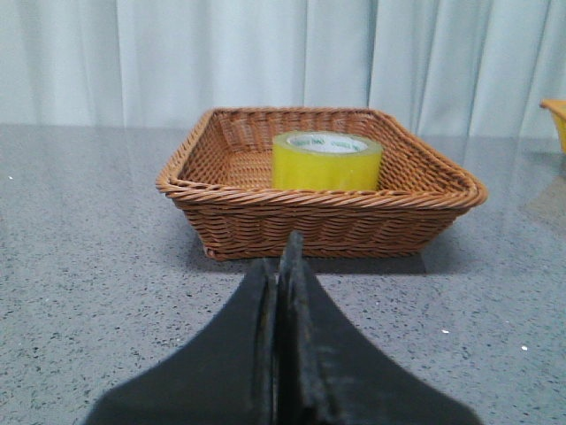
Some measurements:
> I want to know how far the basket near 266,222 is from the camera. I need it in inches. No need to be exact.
around 12 in
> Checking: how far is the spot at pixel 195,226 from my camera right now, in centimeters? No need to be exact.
around 32 cm
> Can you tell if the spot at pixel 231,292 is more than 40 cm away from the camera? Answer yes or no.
no
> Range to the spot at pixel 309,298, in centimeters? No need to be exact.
around 9 cm
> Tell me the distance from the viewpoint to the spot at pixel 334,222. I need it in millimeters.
around 310 mm
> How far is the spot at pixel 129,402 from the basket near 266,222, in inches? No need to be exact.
around 10 in
